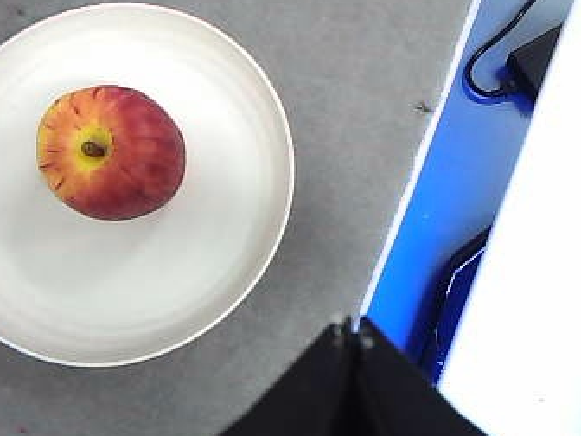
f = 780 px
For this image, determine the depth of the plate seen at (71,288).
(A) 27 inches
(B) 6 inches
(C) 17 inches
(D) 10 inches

C

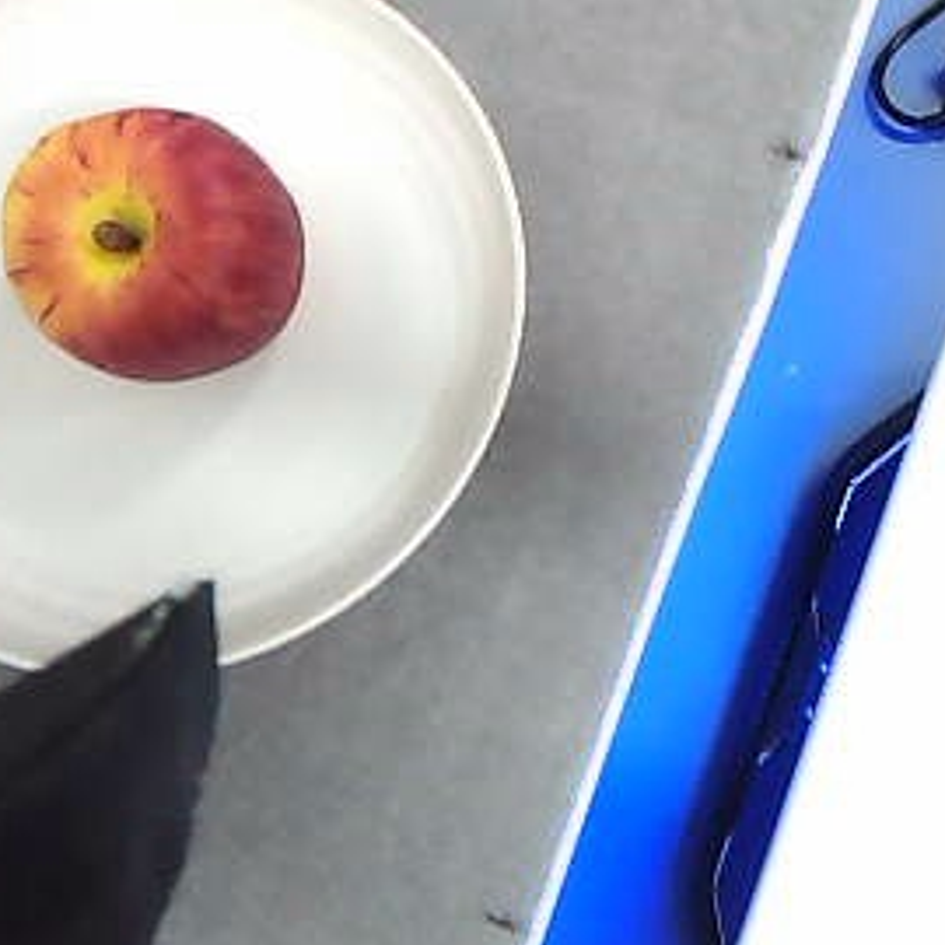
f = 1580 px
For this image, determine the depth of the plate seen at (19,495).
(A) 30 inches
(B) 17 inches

B

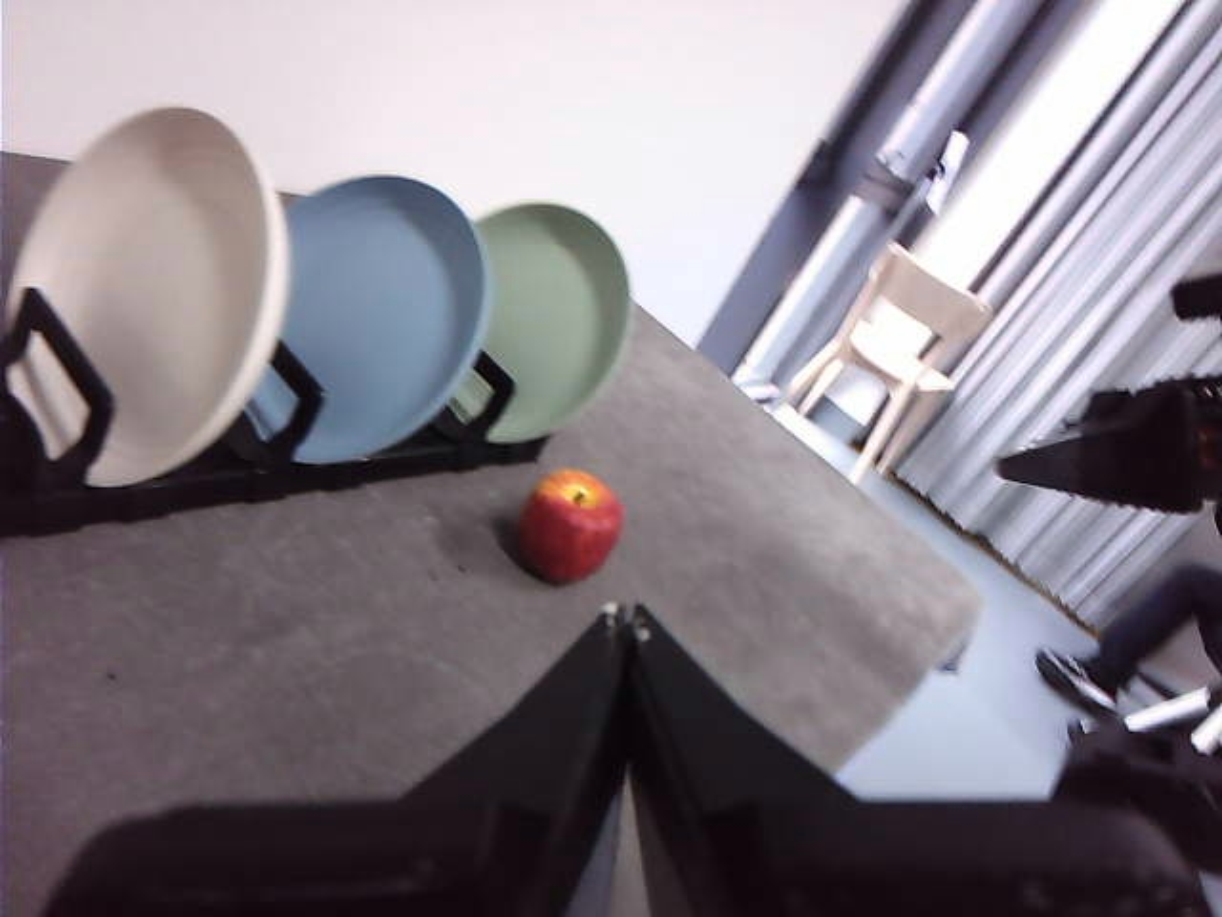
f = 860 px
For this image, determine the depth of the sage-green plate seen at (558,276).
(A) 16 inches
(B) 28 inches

B

